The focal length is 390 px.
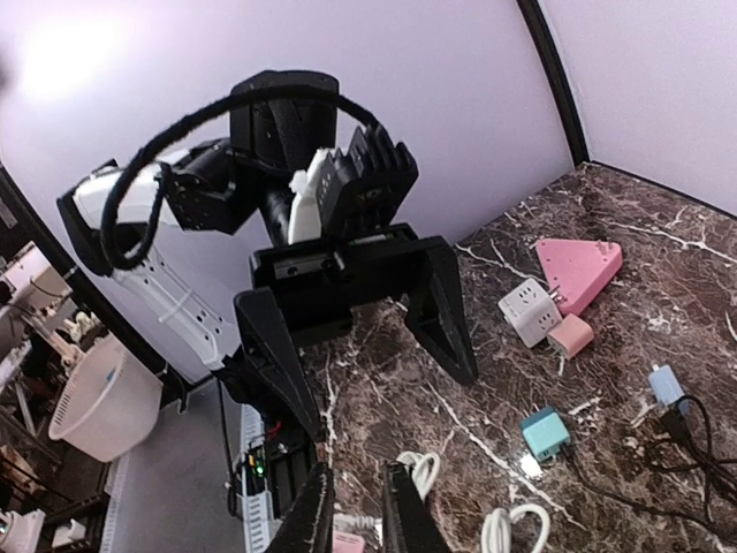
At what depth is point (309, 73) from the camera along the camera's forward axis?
24.2 cm

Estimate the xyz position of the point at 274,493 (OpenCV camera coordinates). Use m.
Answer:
(-0.113, 0.294, 0.475)

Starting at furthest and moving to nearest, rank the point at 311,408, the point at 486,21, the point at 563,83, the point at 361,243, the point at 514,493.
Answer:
the point at 563,83, the point at 486,21, the point at 514,493, the point at 361,243, the point at 311,408

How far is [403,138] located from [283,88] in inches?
20.22

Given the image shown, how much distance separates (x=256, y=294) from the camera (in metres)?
0.193

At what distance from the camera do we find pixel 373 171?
153 millimetres

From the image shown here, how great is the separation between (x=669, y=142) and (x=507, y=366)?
0.478 m

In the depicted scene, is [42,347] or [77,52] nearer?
[77,52]

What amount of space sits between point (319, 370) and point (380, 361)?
11.5cm

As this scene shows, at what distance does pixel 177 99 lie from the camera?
56.0 cm

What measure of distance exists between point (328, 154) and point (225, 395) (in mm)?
664

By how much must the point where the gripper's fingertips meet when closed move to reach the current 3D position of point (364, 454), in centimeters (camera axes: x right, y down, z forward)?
(0.8, 17.2, 37.4)

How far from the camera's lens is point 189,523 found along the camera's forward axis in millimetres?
489

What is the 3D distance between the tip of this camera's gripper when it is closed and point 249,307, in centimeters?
11.6

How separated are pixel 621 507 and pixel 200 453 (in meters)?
0.630

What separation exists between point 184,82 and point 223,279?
36.0cm

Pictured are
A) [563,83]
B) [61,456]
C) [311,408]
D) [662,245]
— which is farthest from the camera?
[61,456]

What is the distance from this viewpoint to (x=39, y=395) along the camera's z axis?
8.522 ft

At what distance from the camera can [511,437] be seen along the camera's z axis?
386mm

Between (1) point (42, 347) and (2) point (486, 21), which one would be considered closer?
(2) point (486, 21)

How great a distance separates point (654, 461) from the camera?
0.274 metres

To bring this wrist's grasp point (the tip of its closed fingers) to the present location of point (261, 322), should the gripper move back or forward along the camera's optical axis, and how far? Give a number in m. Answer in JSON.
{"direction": "forward", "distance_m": 0.095}

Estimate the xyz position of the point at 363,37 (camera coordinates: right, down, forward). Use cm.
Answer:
(1.0, -40.7, 58.6)

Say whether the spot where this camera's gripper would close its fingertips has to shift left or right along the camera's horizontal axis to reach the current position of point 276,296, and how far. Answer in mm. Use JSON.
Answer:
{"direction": "left", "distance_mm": 46}

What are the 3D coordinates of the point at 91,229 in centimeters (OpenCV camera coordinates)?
(-31.8, -5.7, 39.7)

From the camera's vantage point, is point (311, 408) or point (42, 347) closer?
point (311, 408)

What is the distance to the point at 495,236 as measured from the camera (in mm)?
684
